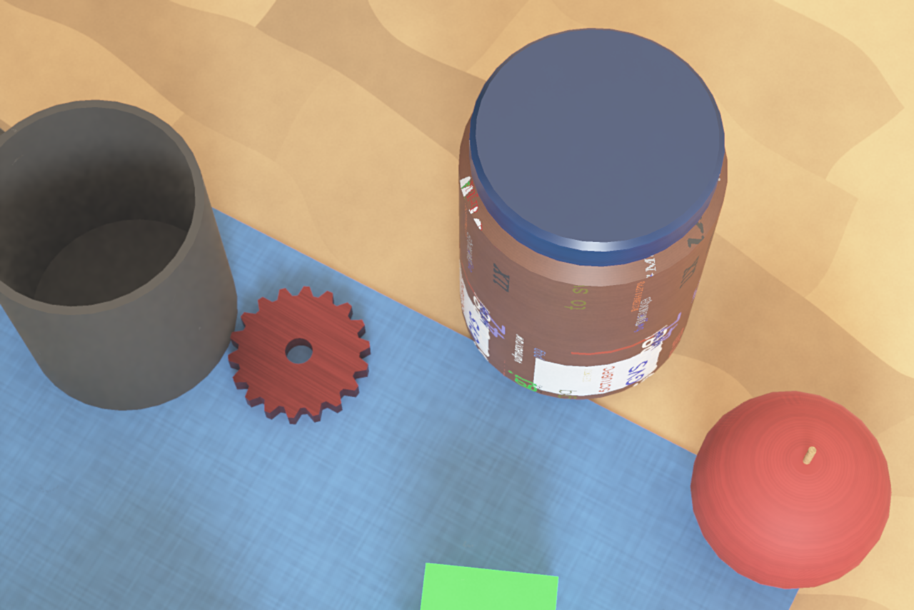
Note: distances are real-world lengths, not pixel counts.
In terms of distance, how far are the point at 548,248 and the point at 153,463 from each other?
186 mm

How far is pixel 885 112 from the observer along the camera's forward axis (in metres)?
0.676

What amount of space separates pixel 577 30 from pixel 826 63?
18.1cm

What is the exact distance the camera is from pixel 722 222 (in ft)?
2.155

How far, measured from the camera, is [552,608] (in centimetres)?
55.0

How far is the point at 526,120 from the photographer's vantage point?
0.529m

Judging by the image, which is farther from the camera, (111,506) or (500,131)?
(111,506)

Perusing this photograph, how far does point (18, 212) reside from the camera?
604 millimetres

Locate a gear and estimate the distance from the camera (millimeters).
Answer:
[308, 377], 623 millimeters

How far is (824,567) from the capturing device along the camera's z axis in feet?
1.823

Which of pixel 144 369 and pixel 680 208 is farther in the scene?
pixel 144 369

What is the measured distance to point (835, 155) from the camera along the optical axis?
26.32 inches

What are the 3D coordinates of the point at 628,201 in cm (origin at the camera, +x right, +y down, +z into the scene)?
(5.3, -3.2, 51.8)

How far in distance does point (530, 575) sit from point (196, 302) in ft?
0.483

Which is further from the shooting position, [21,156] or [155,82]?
[155,82]

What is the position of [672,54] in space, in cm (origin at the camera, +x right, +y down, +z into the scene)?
(6.9, -8.0, 53.9)

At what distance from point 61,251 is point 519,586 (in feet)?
0.743

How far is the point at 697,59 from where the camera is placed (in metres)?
0.687
